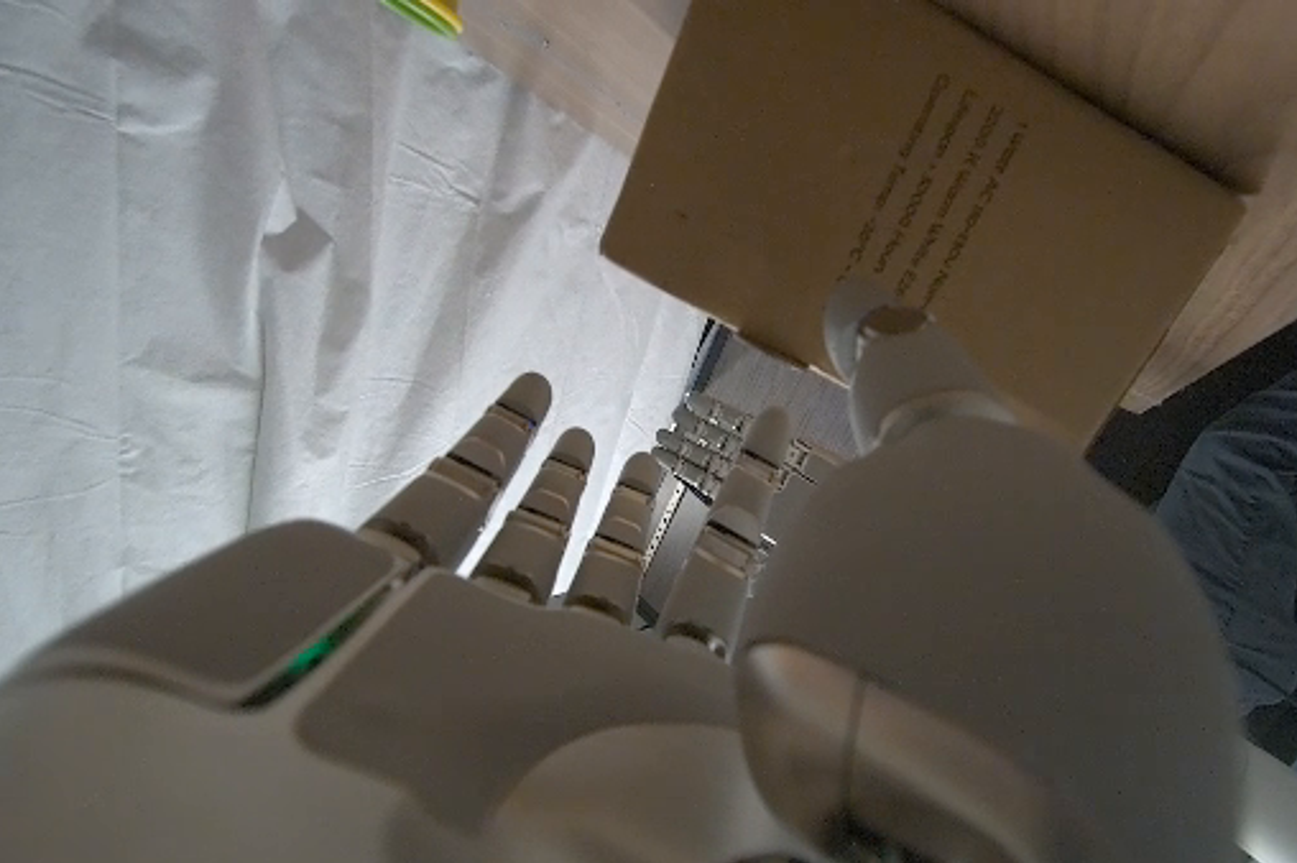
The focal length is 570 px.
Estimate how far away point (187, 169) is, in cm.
53.1
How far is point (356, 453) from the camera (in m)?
0.800
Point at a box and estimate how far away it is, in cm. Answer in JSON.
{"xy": [866, 149], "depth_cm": 14.8}
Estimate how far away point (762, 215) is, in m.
0.154
